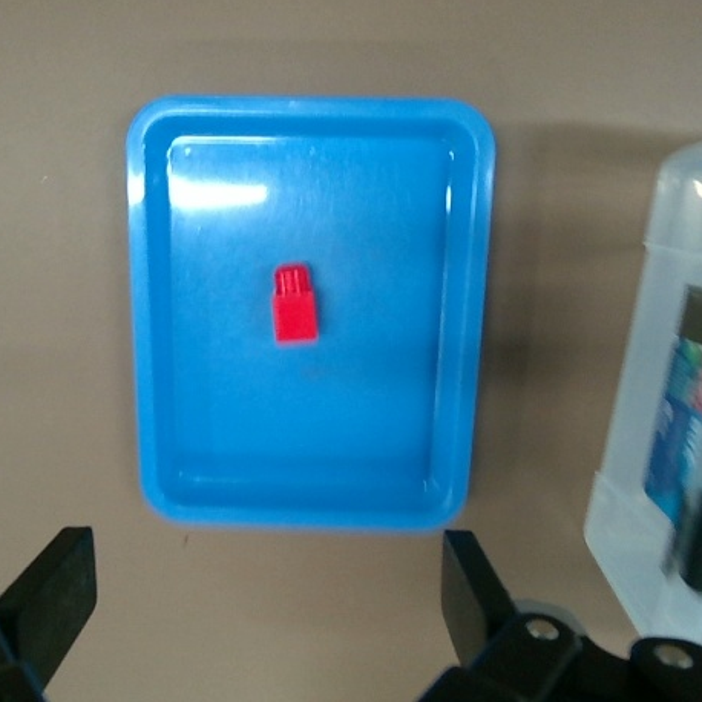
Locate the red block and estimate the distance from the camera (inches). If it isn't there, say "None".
(296, 302), 17.5 inches
